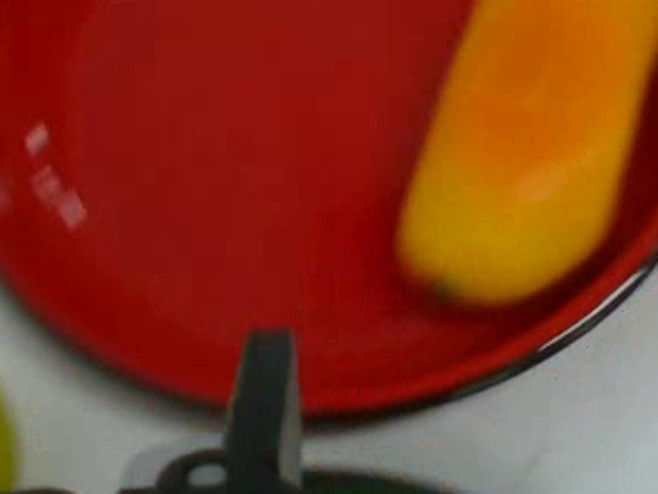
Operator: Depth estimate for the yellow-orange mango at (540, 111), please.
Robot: About 36.5 centimeters from the camera.
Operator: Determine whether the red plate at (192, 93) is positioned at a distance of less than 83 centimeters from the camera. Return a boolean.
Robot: true
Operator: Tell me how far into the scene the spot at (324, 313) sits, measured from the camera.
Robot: Around 40.2 centimeters.
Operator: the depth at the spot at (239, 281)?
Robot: I'd estimate 41.0 centimeters.
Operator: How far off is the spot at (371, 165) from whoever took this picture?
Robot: Depth: 41.8 centimeters.
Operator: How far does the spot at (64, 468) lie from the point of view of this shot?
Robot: About 40.6 centimeters.
